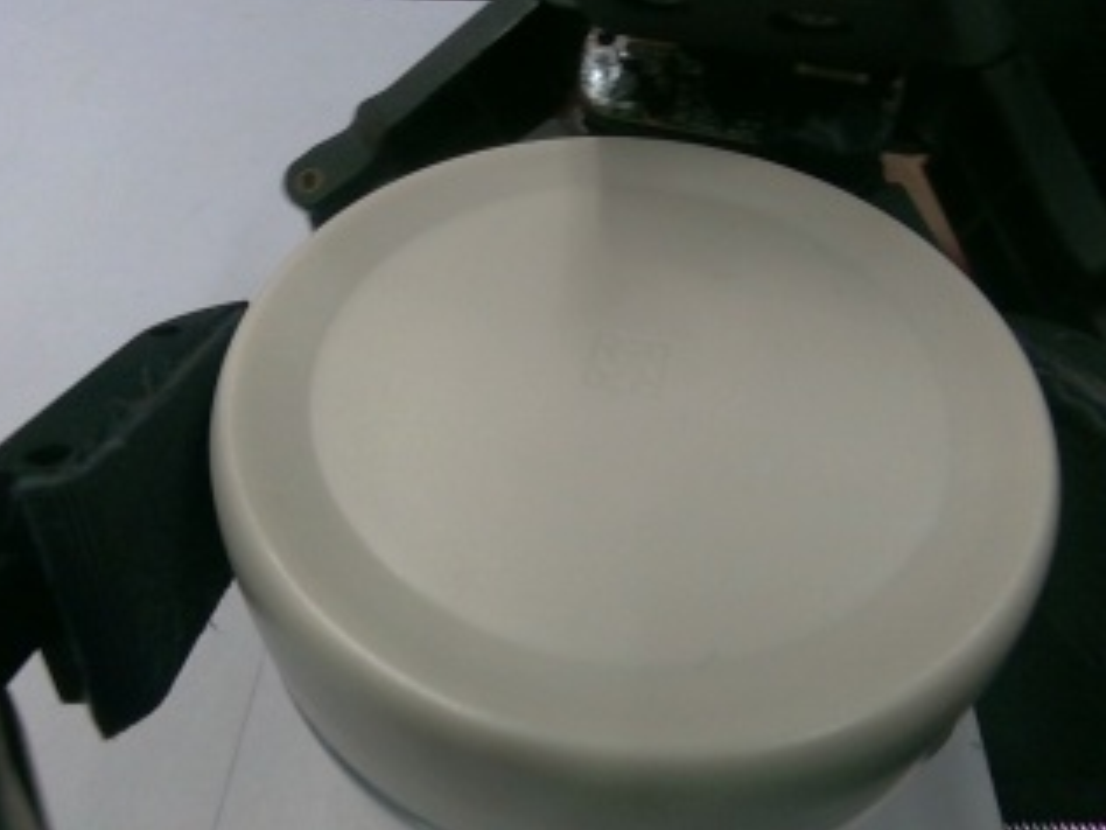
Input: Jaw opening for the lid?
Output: Somewhere near 80 millimetres.
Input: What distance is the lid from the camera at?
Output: Close to 73 millimetres.
